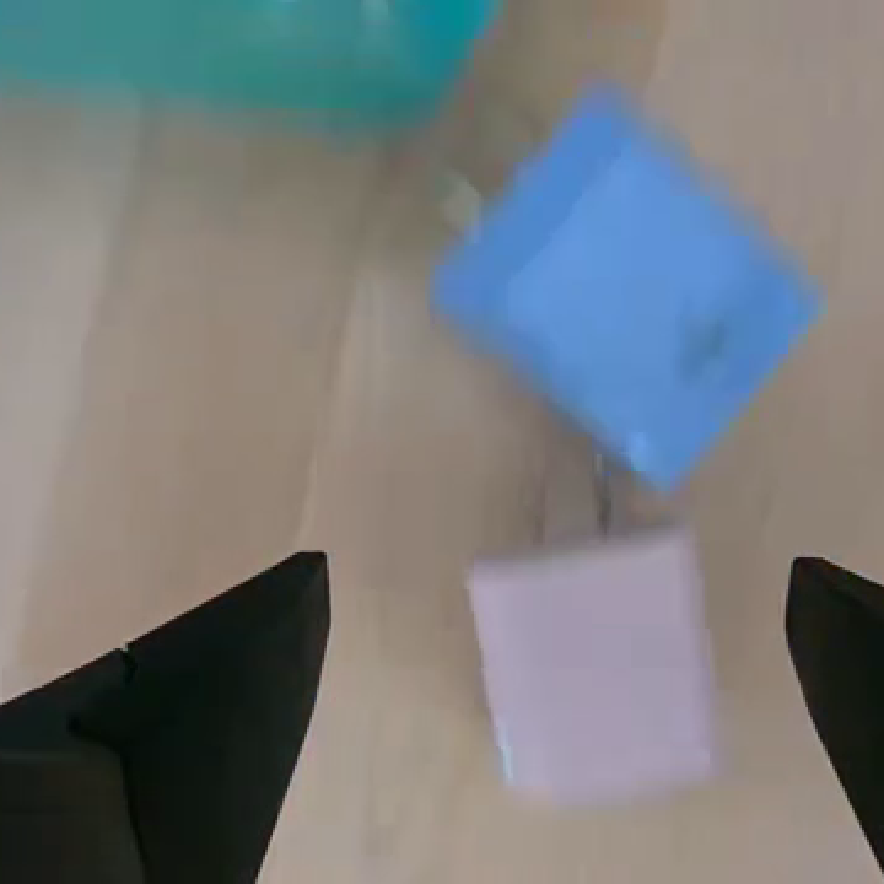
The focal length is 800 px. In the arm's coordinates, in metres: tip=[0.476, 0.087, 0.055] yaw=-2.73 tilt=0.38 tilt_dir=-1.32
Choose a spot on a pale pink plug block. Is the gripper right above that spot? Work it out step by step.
Pale pink plug block: pixel (590, 627)
Going straight down, the gripper lands at: (519, 554)
Gap right in the picture ~ 0.012 m
Gap up in the picture ~ -0.012 m
Picture right, in the arm's axes = (cos(yaw), sin(yaw)) = (cos(-2.73), sin(-2.73)) = (-0.916, -0.400)
Picture up, in the arm's axes = (-sin(yaw), cos(yaw)) = (0.400, -0.916)
Move = gap right * picture right + gap up * picture up = 0.012 * (-0.916, -0.400) + (-0.012) * (0.400, -0.916) = (-0.016, 0.006) m
Target = tip + move = (0.476, 0.087) + (-0.016, 0.006) = (0.460, 0.093) m
Distance to move = sqrt((-0.016)**2 + 0.006**2) = 0.017 m
Lined up (within 0.02 m)? 0.017 < 0.02, so yes
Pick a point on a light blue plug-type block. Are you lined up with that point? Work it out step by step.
Light blue plug-type block: pixel (617, 281)
Going straight down, the gripper lands at: (519, 554)
Gap right in the picture ~ 0.015 m
Gap up in the picture ~ 0.049 m
Picture right, in the arm's axes = (cos(yaw), sin(yaw)) = (cos(-2.73), sin(-2.73)) = (-0.916, -0.400)
Picture up, in the arm's axes = (-sin(yaw), cos(yaw)) = (0.400, -0.916)
Move = gap right * picture right + gap up * picture up = 0.015 * (-0.916, -0.400) + 0.049 * (0.400, -0.916) = (0.006, -0.051) m
Target = tip + move = (0.476, 0.087) + (0.006, -0.051) = (0.482, 0.036) m
Distance to move = sqrt(0.006**2 + (-0.051)**2) = 0.051 m
Lined up (within 0.02 m)? 0.051 >= 0.02, so no
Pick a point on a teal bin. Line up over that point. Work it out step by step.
Teal bin: pixel (340, 62)
Going straight down, the gripper lands at: (519, 554)
Gap right in the picture ~ -0.036 m
Gap up in the picture ~ 0.101 m
Picture right, in the arm's axes = (cos(yaw), sin(yaw)) = (cos(-2.73), sin(-2.73)) = (-0.916, -0.400)
Picture up, in the arm's axes = (-sin(yaw), cos(yaw)) = (0.400, -0.916)
Move = gap right * picture right + gap up * picture up = -0.036 * (-0.916, -0.400) + 0.101 * (0.400, -0.916) = (0.073, -0.078) m
Target = tip + move = (0.476, 0.087) + (0.073, -0.078) = (0.549, 0.009) m
Distance to move = sqrt(0.073**2 + (-0.078)**2) = 0.107 m
Lined up to begin with (within 0.02 m)? 0.107 >= 0.02, so no
